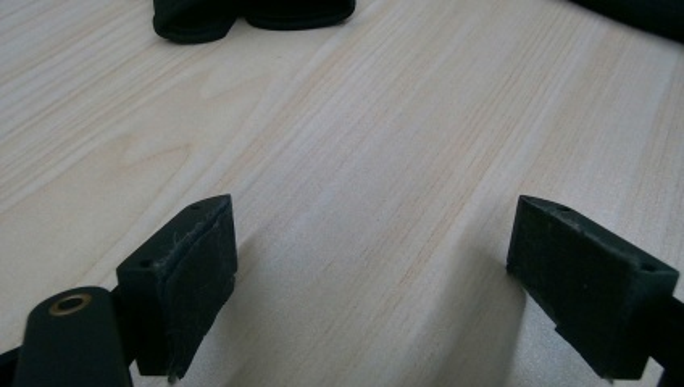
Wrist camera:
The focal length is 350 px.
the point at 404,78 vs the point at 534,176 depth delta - 21 mm
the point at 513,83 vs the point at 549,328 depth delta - 42 mm
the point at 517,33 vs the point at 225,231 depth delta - 70 mm
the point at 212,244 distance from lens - 76 mm
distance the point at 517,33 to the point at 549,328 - 123 mm
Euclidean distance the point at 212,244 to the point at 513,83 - 127 mm
